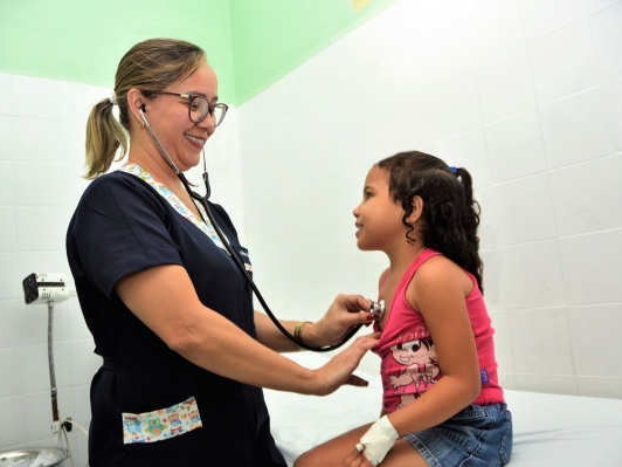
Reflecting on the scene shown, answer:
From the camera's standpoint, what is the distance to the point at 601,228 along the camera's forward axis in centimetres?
159

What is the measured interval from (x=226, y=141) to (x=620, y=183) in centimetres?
234

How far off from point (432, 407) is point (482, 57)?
4.51 ft

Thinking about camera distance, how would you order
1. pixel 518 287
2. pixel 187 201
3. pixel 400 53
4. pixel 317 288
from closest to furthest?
pixel 187 201 < pixel 518 287 < pixel 400 53 < pixel 317 288

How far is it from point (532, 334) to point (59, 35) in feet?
8.99

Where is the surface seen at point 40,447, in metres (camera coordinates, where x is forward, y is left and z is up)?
(2.24, 1.16, -0.92)

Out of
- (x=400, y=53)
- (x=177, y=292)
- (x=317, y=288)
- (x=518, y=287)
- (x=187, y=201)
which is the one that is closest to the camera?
(x=177, y=292)

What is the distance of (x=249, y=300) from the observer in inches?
46.7

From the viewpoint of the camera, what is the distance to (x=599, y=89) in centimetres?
160

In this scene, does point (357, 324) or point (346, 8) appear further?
point (346, 8)

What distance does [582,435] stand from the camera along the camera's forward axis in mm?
1232

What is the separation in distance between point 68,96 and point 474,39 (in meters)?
2.08

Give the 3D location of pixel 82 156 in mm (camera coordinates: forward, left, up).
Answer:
(2766, 1214, 410)

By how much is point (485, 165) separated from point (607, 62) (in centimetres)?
49

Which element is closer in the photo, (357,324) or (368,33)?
(357,324)

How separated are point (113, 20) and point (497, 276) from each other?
8.32ft

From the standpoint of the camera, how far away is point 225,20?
344cm

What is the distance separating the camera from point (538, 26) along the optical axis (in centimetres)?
174

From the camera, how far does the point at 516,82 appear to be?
1.81 m

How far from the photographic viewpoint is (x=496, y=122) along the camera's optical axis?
6.11 feet

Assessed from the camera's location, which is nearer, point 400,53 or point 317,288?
point 400,53

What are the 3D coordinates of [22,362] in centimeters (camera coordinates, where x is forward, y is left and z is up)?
(246, 136, -61)

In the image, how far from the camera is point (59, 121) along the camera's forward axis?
2.72 metres
